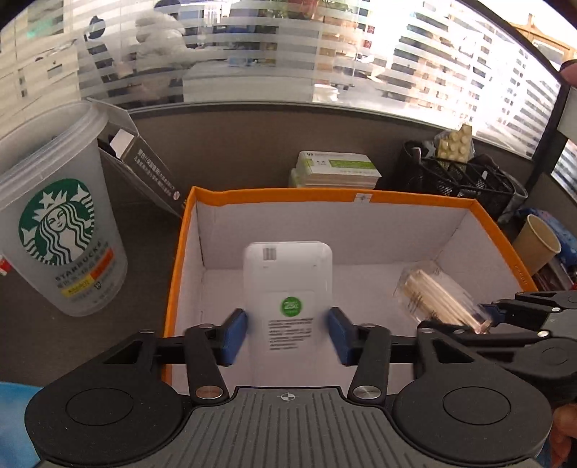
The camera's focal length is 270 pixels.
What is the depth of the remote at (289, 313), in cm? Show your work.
Actual size: about 4.1 cm
Opposite edges: (247, 314), (325, 313)
Apparent size = sqrt((325 - 247)^2 + (314 - 313)^2) = 78 px
Depth = focal length * actual size / apparent size = 270 * 4.1 / 78 = 14.2 cm
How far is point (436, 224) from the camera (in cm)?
26.4
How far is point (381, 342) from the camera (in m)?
0.088
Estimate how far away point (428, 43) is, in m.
0.231
